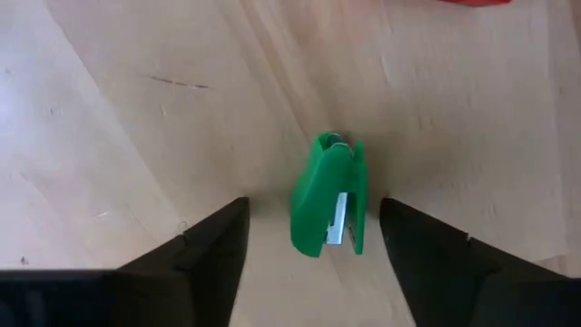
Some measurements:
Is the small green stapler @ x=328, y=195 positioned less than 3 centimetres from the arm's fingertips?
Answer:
Yes
